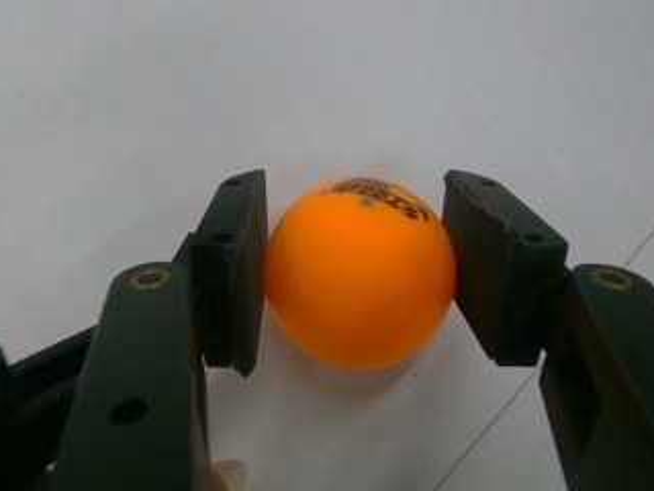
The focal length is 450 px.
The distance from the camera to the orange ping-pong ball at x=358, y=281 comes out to 3.1 in.
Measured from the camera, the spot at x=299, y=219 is 3.4 in away.
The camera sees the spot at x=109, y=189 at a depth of 4.5 in.
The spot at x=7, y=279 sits 4.1 in from the camera.
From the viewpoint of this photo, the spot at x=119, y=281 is 2.9 in away.
